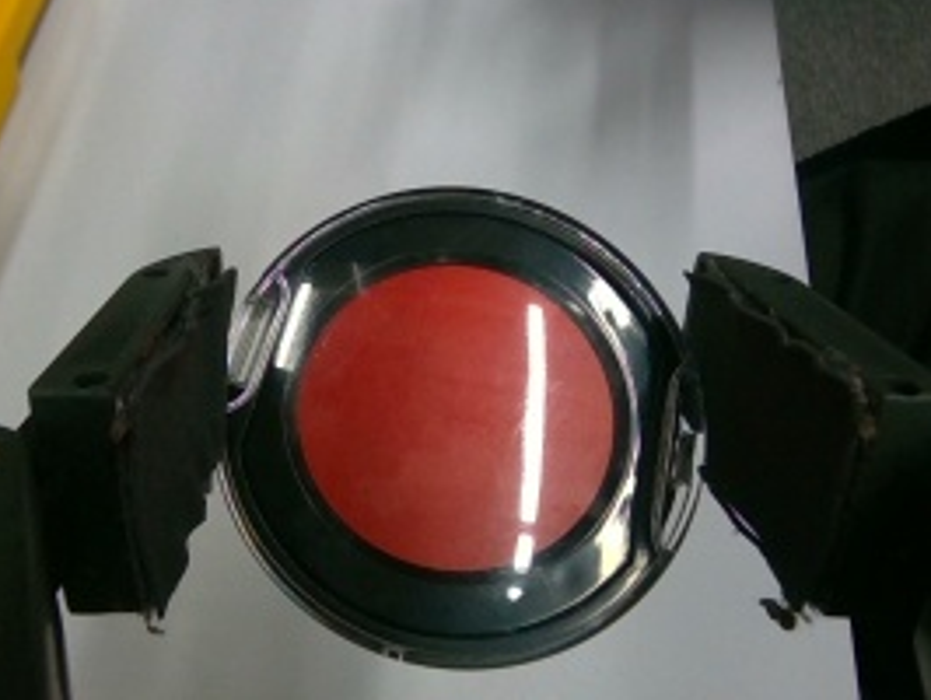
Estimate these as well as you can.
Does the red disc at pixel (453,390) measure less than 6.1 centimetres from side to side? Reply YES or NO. YES
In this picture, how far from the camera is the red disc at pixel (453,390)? I'd estimate 3.3 inches.
